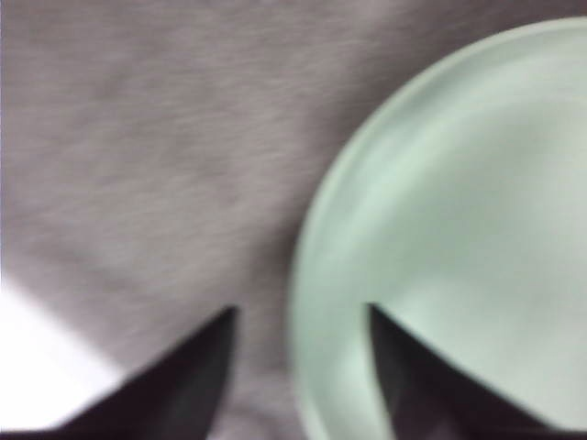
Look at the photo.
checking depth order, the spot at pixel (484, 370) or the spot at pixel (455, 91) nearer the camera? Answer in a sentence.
Pretty sure it's the spot at pixel (455, 91).
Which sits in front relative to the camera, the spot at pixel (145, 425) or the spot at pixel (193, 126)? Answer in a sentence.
The spot at pixel (145, 425) is closest.
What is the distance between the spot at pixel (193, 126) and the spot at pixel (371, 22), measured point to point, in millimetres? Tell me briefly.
Close to 74 mm.
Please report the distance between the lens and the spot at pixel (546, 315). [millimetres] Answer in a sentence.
That's 159 mm.
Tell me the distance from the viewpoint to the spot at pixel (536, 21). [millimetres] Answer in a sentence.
I'd estimate 152 mm.
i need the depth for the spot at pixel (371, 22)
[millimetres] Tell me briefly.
Approximately 148 mm.
